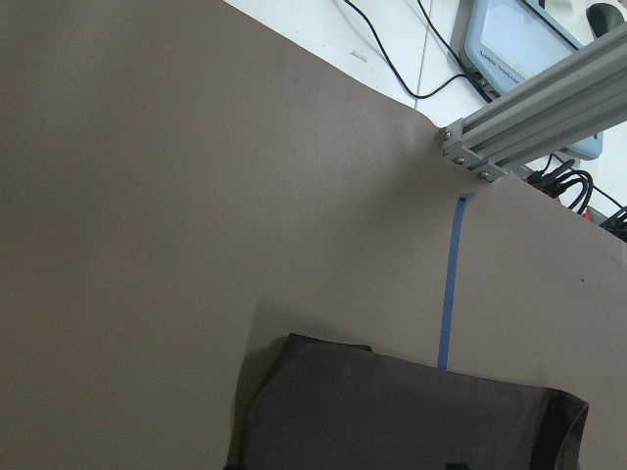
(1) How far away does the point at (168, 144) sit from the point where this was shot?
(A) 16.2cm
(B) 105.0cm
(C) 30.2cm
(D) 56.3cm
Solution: C
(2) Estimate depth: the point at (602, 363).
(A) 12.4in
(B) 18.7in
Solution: B
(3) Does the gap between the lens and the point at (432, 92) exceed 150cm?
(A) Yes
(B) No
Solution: B
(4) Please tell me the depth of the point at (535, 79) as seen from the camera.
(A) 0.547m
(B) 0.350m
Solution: B
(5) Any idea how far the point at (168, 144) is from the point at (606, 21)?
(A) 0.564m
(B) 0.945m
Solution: B
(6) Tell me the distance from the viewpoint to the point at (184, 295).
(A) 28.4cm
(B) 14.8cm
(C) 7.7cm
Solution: A
